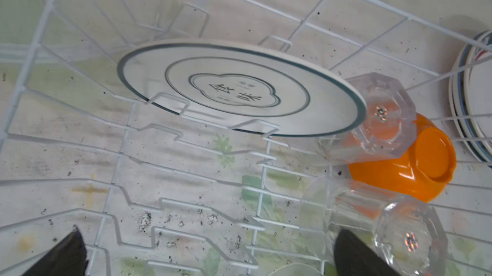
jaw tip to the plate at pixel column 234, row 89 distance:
4.6 inches
